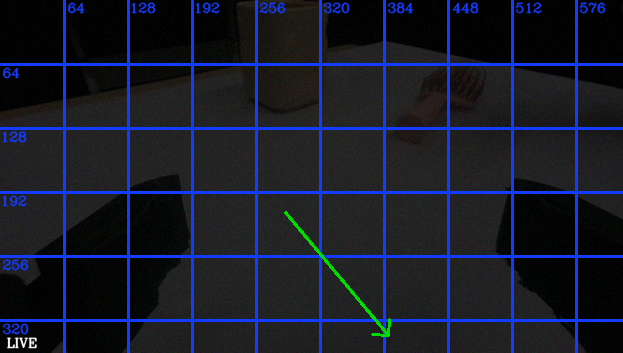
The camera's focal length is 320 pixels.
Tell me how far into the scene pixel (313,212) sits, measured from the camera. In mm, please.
Approx. 229 mm.
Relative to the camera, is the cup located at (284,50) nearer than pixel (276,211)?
No.
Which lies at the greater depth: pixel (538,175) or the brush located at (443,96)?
The brush located at (443,96).
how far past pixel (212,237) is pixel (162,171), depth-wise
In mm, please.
Approx. 62 mm.
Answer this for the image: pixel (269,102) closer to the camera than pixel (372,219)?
No.
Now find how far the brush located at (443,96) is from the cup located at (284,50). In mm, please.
Approx. 192 mm.
